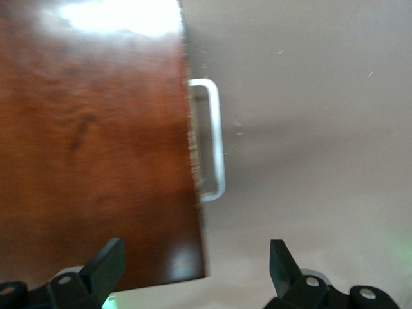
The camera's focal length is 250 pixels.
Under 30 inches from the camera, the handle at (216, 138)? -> Yes
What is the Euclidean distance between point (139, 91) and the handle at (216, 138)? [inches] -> 10.2
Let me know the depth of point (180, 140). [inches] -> 10.5
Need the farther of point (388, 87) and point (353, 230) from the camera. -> point (353, 230)
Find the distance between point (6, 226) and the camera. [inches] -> 10.8
